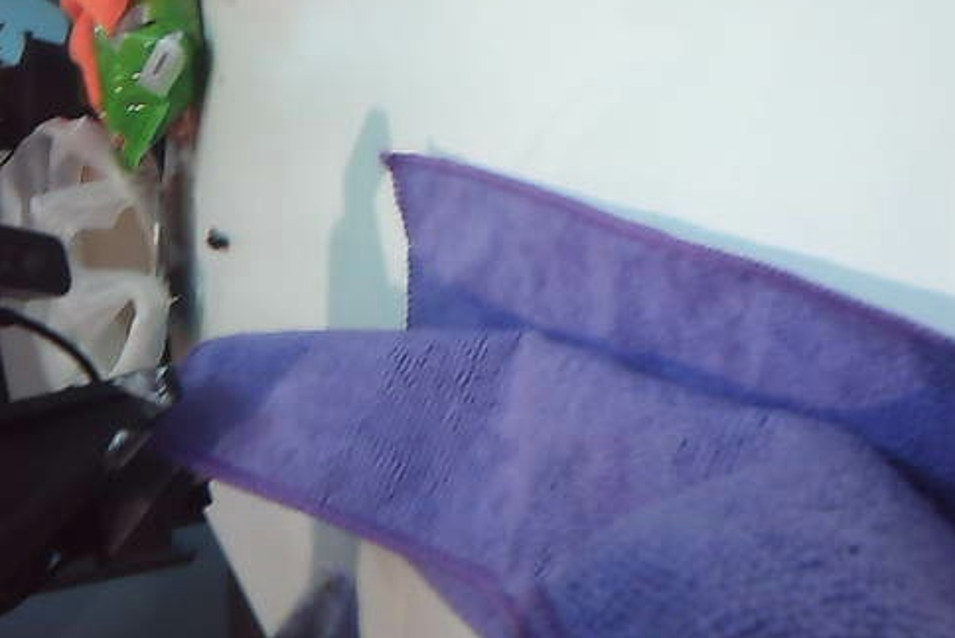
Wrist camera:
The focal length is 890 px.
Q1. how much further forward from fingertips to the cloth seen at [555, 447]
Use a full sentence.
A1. The gripper's remaining advance to be level with the cloth seen at [555, 447] is 3.4 inches.

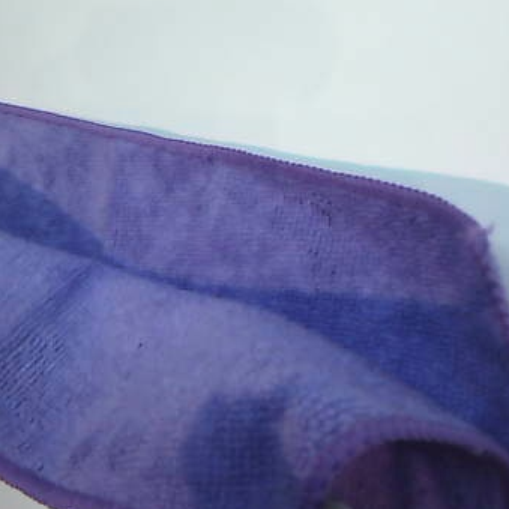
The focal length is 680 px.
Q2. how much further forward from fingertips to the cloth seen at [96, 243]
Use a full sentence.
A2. The gripper's remaining advance to be level with the cloth seen at [96, 243] is 5.9 inches.

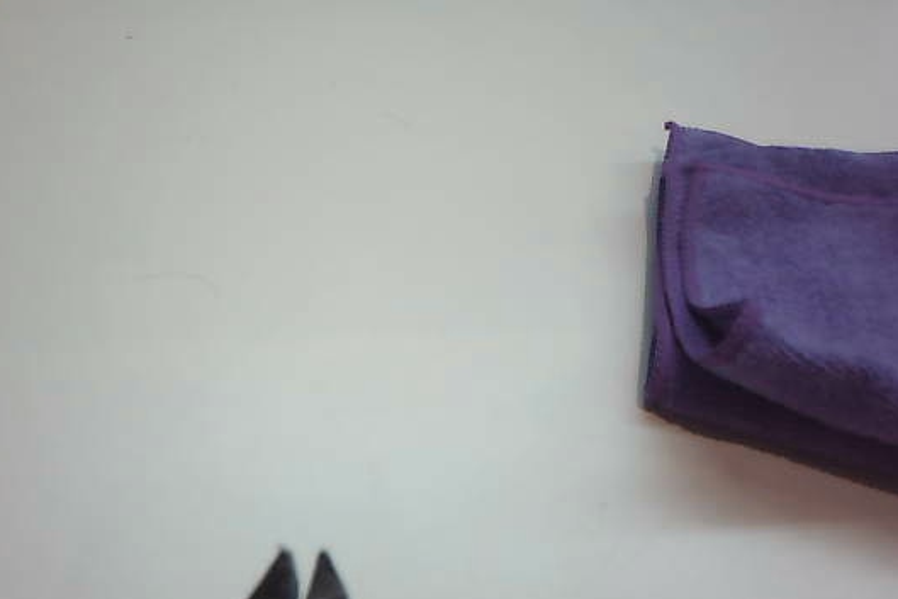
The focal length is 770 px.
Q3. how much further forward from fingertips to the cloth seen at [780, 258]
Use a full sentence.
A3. The gripper's remaining advance to be level with the cloth seen at [780, 258] is 7.2 inches.

